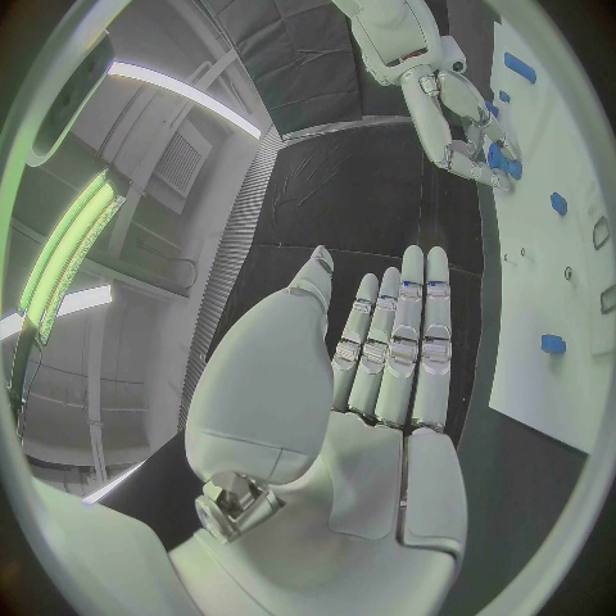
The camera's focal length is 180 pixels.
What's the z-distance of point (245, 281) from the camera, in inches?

43.5

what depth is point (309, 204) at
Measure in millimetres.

974

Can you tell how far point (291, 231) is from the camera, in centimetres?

100.2

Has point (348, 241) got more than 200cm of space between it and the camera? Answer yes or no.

no

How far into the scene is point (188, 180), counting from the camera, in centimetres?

153.8

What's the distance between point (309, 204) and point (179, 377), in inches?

65.4

